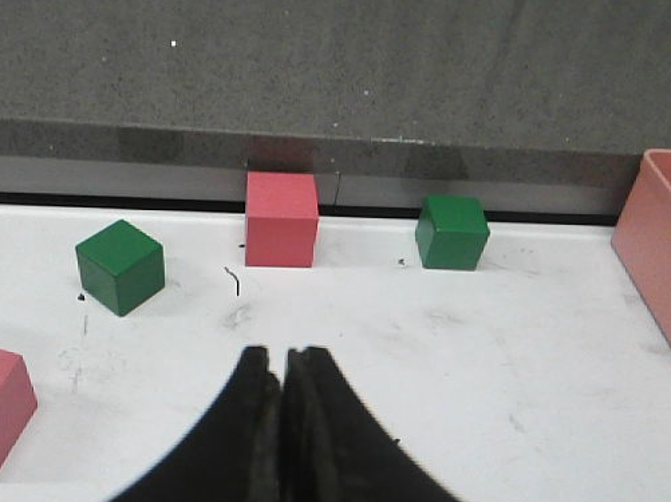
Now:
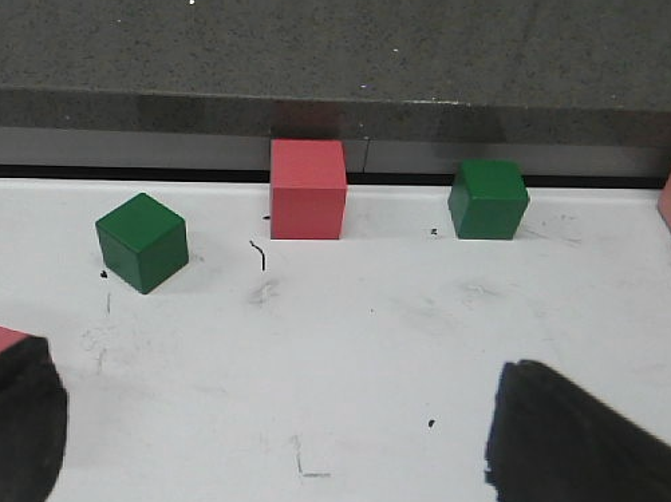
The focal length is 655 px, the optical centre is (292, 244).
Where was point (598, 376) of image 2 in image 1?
[554, 399]
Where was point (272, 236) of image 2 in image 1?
[246, 263]
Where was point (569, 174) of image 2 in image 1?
[528, 211]
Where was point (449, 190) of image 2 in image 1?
[416, 223]
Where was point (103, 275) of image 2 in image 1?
[81, 297]
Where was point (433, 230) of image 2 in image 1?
[400, 261]
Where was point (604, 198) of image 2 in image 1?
[561, 234]
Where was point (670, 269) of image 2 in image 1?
[622, 301]
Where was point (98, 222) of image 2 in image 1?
[78, 247]
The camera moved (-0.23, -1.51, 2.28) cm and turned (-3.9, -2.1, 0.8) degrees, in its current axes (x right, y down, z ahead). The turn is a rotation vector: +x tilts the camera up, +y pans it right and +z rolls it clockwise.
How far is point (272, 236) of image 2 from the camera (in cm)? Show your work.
In image 1: (246, 263)
Lens distortion: small
Corrected for the turn = (246, 263) rotated by (3.9, 2.1, -0.8) degrees = (270, 219)
Disparity in y = 219 - 236 = -17 px
Pixels from centre = 219 - 244 = -25 px
Depth = (focal length * move down - pixels from centre * move ahead) / disparity = (655 * (-1.51) - (-25) * 2.28) / (-17) = (-989.05 - (-57)) / (-17) = -932.05 / (-17) = 54.8 cm
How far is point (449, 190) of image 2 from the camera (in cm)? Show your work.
In image 1: (416, 223)
Lens distortion: small
Corrected for the turn = (416, 223) rotated by (3.9, 2.1, -0.8) degrees = (441, 176)
Disparity in y = 176 - 190 = -14 px
Pixels from centre = 176 - 244 = -68 px
Depth = (focal length * move down - pixels from centre * move ahead) / disparity = (655 * (-1.51) - (-68) * 2.28) / (-14) = (-989.05 - (-155.04)) / (-14) = -834.01 / (-14) = 59.6 cm
